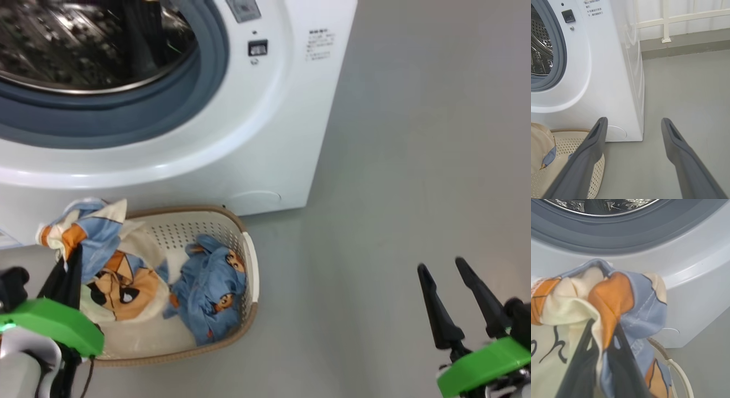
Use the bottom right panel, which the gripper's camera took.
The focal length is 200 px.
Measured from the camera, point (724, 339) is 0.624 m away.
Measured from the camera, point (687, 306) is 0.393 m away.
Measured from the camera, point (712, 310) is 0.436 m away.
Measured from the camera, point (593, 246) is 0.247 m away.
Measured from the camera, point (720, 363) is 0.569 m away.
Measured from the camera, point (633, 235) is 0.249 m away.
